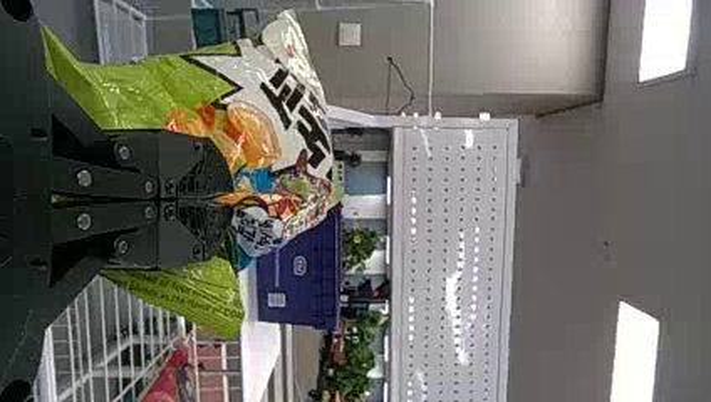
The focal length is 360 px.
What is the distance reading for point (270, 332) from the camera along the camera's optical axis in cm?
167.2

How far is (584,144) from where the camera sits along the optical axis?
233.1cm

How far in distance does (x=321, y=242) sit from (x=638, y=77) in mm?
1866

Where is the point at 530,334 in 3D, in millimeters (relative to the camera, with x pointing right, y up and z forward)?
(1469, -1132, 3028)

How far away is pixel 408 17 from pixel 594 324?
2167mm

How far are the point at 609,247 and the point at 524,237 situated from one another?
109.3 cm

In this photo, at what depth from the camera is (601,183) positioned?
2.167 meters

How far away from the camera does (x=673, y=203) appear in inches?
65.19

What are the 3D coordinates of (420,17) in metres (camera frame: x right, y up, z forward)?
(0.375, 1.063, 2.107)

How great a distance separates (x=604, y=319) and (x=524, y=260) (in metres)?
1.062

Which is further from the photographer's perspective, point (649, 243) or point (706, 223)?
point (649, 243)

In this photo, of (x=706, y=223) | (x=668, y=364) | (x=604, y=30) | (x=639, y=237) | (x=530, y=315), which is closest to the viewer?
(x=706, y=223)

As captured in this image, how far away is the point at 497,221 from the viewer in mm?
572

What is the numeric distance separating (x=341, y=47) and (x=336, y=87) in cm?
23.3

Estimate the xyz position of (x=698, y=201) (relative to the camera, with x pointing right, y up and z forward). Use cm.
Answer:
(146.3, -1.0, 153.6)

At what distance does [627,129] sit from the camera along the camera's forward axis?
6.398 ft

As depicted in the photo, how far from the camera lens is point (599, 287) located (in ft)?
7.104

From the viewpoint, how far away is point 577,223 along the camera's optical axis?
2401 millimetres

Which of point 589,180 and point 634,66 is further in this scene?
point 589,180

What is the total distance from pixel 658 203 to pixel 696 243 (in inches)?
10.48

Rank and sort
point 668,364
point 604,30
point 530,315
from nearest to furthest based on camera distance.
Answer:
1. point 668,364
2. point 604,30
3. point 530,315

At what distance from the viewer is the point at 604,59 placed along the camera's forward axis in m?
2.122
